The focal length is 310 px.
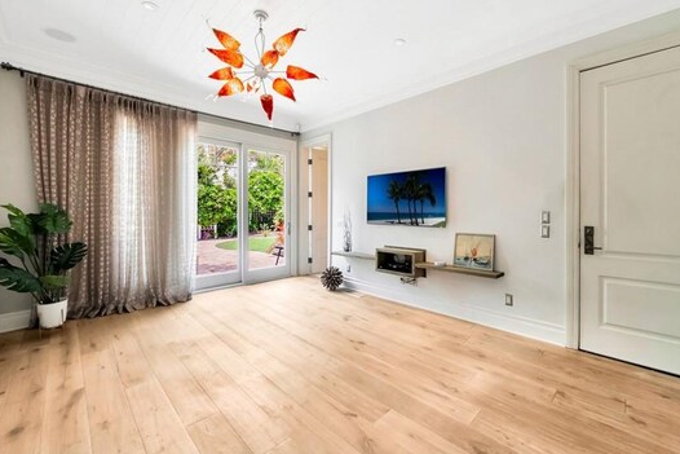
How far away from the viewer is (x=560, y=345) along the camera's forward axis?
8.75 ft

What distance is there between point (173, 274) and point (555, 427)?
4.24 meters

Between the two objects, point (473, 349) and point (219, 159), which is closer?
point (473, 349)

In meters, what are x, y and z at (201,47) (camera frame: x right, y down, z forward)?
(-1.39, -1.82, 3.10)

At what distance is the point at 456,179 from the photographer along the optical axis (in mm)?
3374

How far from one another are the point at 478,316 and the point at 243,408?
2441 mm

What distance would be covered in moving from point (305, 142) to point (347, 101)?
133 cm

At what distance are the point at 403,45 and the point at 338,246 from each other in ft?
9.91

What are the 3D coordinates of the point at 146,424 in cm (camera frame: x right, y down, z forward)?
(-108, 111, 186)

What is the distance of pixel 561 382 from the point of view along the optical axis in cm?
214

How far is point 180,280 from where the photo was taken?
424cm

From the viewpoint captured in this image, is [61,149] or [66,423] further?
[61,149]

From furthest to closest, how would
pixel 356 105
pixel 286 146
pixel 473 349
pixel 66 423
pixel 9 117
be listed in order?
pixel 286 146, pixel 356 105, pixel 9 117, pixel 473 349, pixel 66 423

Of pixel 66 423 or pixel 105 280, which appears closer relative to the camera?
pixel 66 423

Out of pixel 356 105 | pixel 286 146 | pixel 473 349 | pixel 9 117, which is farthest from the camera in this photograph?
pixel 286 146

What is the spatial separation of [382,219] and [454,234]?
107 cm

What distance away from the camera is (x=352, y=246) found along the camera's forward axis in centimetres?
475

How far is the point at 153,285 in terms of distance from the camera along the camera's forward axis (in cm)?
409

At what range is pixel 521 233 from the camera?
2893 mm

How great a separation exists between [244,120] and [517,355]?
184 inches

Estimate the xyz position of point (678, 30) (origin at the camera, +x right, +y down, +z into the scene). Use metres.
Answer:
(2.48, -1.44, 2.03)

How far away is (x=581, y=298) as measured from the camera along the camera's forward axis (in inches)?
101

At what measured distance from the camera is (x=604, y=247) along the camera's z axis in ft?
7.95
